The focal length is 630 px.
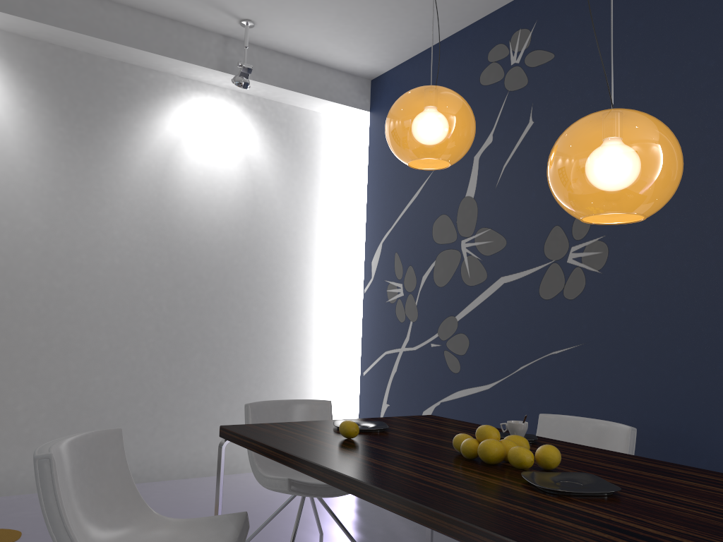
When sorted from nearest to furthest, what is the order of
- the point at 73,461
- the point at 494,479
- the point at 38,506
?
the point at 494,479 < the point at 73,461 < the point at 38,506

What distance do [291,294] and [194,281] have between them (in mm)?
878

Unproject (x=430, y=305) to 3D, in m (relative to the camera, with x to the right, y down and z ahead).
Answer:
(0.52, 0.27, 4.77)

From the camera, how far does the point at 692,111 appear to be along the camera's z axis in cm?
317

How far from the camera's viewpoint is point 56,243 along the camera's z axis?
4.50 m

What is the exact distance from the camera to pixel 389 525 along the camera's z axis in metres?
3.90

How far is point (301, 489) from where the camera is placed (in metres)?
2.83

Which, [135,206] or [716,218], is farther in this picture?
[135,206]

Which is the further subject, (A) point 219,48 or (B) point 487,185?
(A) point 219,48

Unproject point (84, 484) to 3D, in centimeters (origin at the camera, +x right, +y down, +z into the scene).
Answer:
(-92, 71, 208)

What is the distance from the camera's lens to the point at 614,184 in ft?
5.34

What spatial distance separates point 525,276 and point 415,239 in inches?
47.4

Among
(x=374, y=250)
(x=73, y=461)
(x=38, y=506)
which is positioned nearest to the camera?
(x=73, y=461)

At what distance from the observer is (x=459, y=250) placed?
4.55 m

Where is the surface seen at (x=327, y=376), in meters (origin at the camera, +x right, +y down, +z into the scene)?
(-0.31, 0.95, 5.65)

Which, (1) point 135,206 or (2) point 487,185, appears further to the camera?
(1) point 135,206

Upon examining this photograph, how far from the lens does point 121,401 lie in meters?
4.67

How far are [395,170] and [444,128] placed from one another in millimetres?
3006

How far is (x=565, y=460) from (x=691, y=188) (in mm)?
1772

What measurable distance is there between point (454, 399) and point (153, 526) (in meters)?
2.65

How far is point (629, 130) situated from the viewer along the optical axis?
162 cm

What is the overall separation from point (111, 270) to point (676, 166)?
13.4 feet

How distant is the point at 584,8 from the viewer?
3.79 meters
